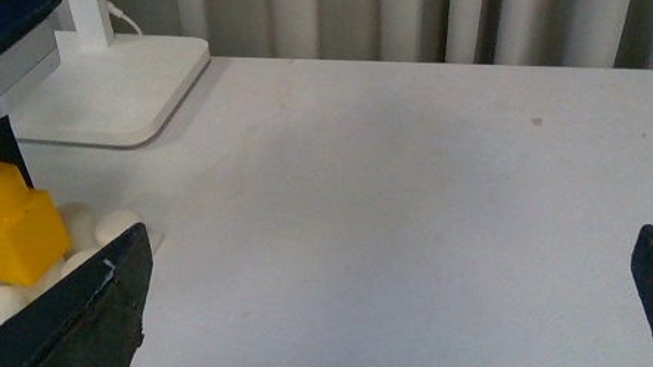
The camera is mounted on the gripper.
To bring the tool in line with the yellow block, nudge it left.
